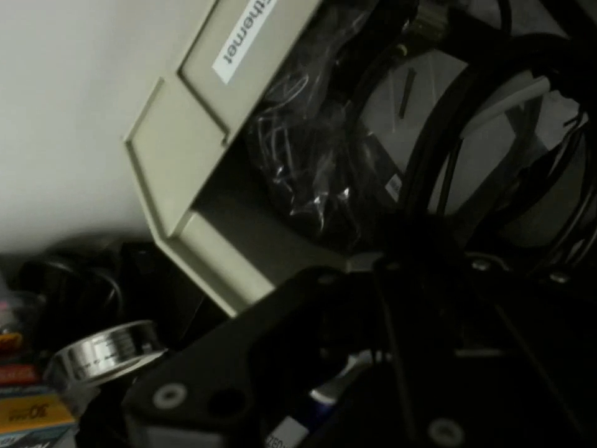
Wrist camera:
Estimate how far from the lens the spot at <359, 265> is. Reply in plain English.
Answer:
Looks like 0.137 metres.
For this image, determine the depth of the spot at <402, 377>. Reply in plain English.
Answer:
I'd estimate 0.076 metres.
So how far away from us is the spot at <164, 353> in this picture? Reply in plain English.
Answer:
Estimated at 0.304 metres.
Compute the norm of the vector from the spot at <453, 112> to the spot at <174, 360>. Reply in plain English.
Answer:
0.114 metres
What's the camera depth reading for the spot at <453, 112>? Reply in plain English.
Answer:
It's 0.149 metres away.
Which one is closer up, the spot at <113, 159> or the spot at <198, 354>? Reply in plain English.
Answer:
The spot at <198, 354>, it seems.
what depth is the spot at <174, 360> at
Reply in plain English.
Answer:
It's 0.093 metres away.
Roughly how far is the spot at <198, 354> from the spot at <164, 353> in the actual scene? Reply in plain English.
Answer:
0.229 metres
